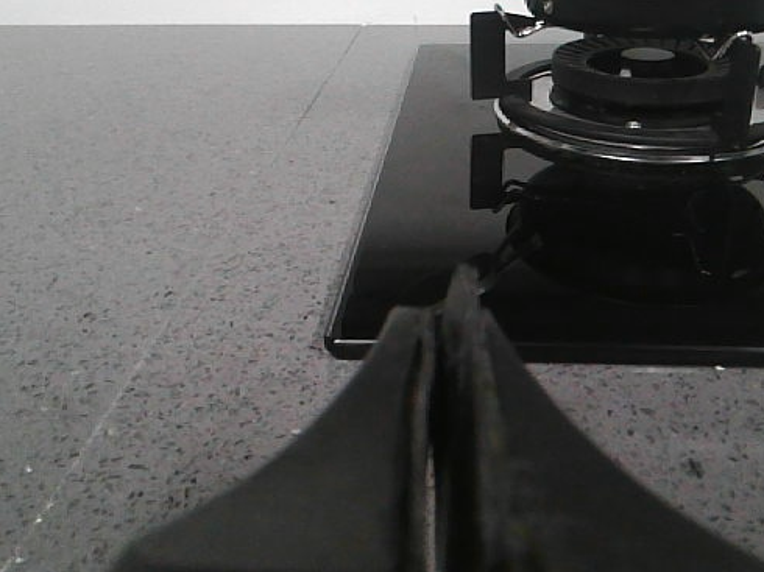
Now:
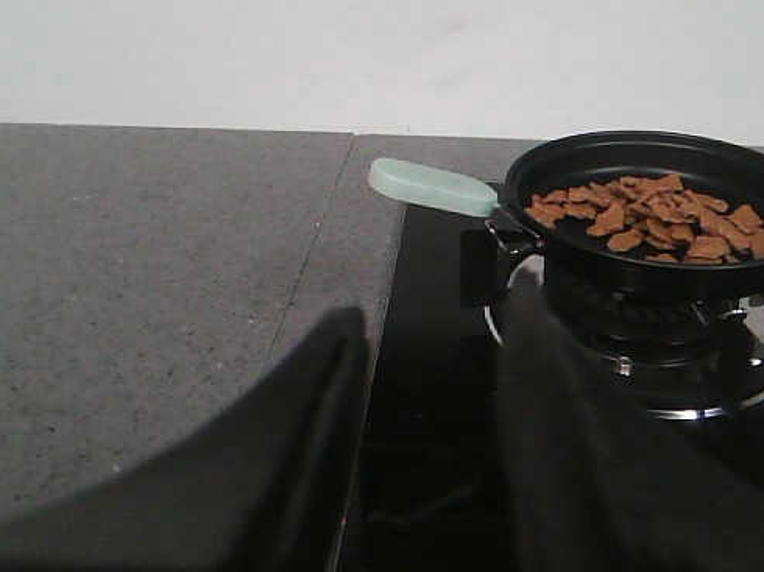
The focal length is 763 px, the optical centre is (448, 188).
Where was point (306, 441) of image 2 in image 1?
on the gripper
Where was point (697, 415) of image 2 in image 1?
[708, 159]
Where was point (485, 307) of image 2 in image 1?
[494, 100]
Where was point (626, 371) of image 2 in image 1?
[632, 127]
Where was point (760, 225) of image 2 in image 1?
out of view
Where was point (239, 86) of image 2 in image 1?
out of view
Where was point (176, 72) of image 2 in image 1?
out of view
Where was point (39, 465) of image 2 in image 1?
[63, 207]
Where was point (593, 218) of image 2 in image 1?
hidden
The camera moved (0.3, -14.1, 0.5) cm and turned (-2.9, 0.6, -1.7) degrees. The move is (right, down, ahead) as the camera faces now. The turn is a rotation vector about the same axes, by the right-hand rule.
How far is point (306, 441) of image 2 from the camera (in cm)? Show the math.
Same point in image 1: it moves with the camera, so can't triangulate
Estimated depth: about 8.2 cm
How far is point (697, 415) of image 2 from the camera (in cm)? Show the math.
Same point in image 1: (708, 159)
Lens distortion: small
Without the rotation = (708, 159) rotated by (2.9, -0.6, 1.7) degrees = (701, 128)
Shift in y = 128 - 415 = -287 px
Pixels from centre = 128 - 188 = -60 px
Depth = (focal length * move down - pixels from centre * move ahead) / shift = (763 * (-14.1) - (-60) * 0.5) / (-287) = (-10758.3 - (-30)) / (-287) = -10728.3 / (-287) = 37.4 cm
